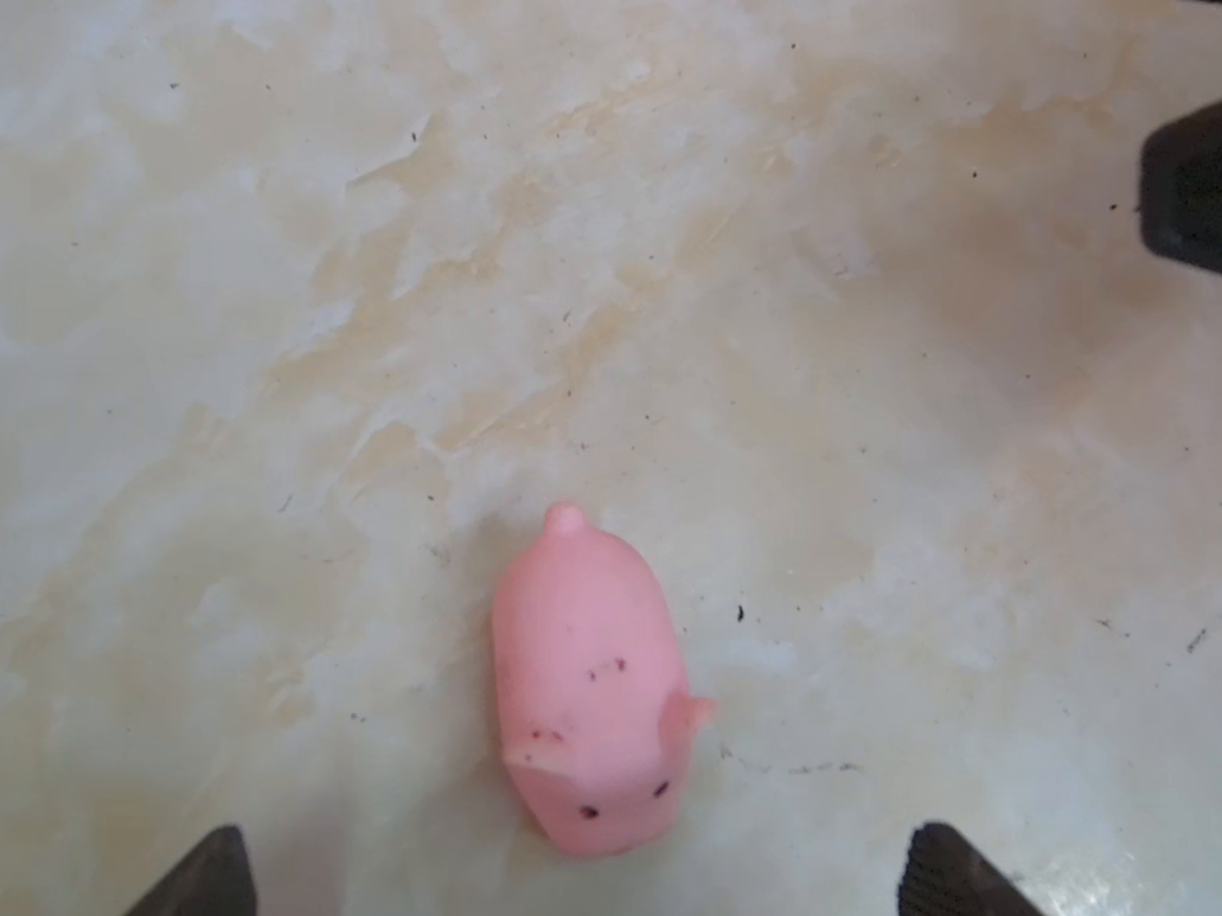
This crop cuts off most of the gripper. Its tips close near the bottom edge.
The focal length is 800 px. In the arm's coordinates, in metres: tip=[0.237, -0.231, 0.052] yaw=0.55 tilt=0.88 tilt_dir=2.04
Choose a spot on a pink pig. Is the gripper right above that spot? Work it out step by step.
Pink pig: at (603, 721)
Where the gripper would land: (557, 845)
Offset right in the image ≈ 0.005 m
Offset up in the image ≈ 0.017 m
Image right, in the arm's axes = (cos(yaw), sin(yaw)) = (cos(0.55), sin(0.55)) = (0.853, 0.523)
Image up, in the arm's axes = (-sin(yaw), cos(yaw)) = (-0.523, 0.853)
Move = offset right × image right + offset up × image up = 0.005 × (0.853, 0.523) + 0.017 × (-0.523, 0.853) = (-0.005, 0.017) m
New position = tip + move = (0.237, -0.231) + (-0.005, 0.017) = (0.232, -0.214) m
Distance to move = √((-0.005)² + 0.017²) = 0.018 m
Lined up (within 0.02 m)? 0.018 < 0.02, so yes
